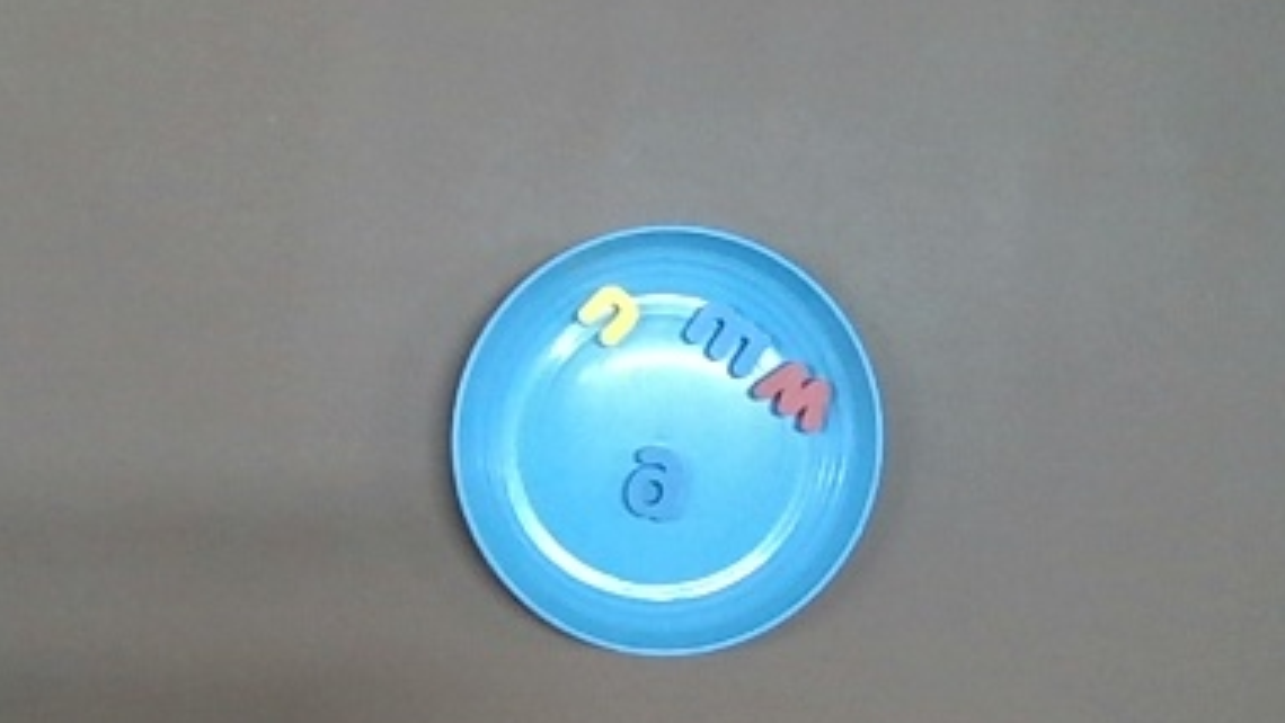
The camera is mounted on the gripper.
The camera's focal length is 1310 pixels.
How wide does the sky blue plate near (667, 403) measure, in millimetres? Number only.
197
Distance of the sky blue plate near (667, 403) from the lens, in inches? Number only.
24.4
